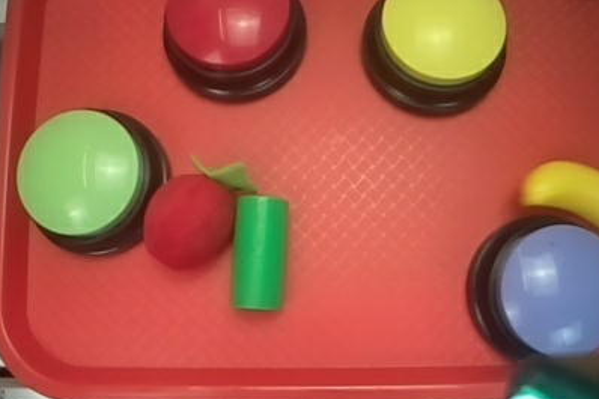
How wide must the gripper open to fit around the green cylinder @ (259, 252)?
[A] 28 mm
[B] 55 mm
[A]
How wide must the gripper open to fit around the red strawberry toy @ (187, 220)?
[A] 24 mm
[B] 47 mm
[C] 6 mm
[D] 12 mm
[B]
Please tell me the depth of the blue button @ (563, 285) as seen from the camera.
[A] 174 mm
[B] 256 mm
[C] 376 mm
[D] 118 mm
[B]
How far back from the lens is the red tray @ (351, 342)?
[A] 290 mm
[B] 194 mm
[A]
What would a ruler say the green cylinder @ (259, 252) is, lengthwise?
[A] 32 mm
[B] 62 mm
[B]
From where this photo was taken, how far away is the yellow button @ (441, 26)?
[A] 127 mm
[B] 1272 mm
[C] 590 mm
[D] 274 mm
[D]
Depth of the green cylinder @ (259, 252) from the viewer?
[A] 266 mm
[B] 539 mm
[A]
